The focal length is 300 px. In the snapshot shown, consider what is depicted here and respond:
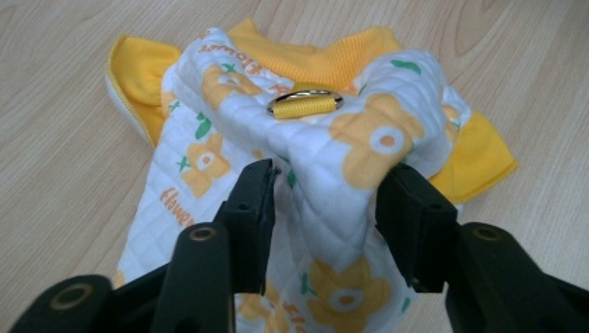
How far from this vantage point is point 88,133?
18.3cm

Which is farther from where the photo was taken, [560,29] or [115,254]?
[560,29]

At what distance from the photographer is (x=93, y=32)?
19.9 cm

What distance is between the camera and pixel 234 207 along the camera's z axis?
2.91 inches

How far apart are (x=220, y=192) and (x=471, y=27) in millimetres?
188

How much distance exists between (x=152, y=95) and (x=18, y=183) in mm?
99

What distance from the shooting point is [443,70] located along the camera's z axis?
18.5 centimetres

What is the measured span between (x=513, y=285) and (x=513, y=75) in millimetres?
178

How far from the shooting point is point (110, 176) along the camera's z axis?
0.580ft

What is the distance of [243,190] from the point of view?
82 mm

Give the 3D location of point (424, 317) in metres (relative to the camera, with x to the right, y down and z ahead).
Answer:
(0.066, 0.077, 0.153)

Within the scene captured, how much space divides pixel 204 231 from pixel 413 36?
0.18m

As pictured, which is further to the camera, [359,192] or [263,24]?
[263,24]

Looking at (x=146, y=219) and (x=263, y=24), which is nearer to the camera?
(x=146, y=219)

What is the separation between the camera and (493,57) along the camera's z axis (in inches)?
7.32

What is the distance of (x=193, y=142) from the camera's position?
14.3cm

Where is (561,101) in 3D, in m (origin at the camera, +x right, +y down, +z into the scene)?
(0.159, -0.039, 0.178)

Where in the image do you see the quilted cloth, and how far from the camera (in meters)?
(341, 172), 0.080 meters
